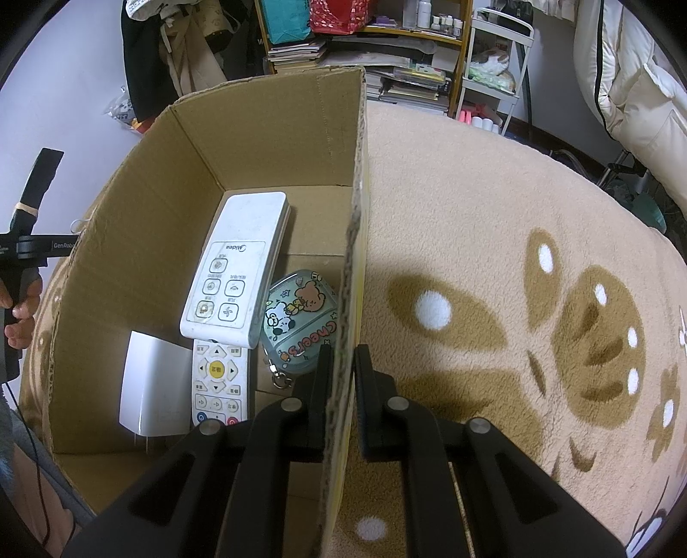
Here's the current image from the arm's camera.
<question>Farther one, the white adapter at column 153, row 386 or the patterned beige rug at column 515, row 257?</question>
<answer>The patterned beige rug, by depth.</answer>
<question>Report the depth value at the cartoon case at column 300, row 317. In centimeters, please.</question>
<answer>15.0 centimeters or so.</answer>
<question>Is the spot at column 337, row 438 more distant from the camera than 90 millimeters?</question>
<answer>No.</answer>
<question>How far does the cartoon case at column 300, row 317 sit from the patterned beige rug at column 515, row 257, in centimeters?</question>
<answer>The distance is about 18.0 centimeters.</answer>
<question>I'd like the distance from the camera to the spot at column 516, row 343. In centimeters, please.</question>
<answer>Maybe 16.2 centimeters.</answer>
